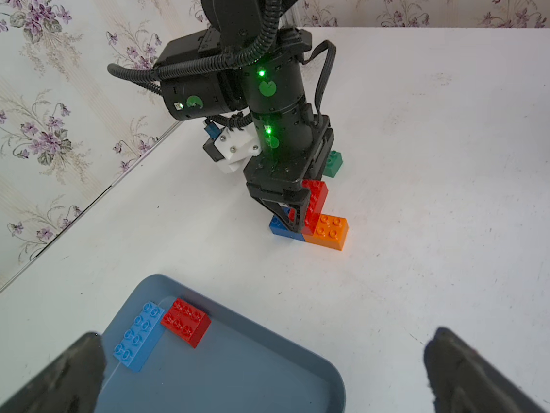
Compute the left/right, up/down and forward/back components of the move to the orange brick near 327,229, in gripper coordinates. right by 0.072 m, down by 0.160 m and forward by 0.256 m
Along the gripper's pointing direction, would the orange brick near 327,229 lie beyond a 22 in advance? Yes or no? no
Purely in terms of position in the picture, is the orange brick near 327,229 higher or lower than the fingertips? higher
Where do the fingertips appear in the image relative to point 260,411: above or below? above
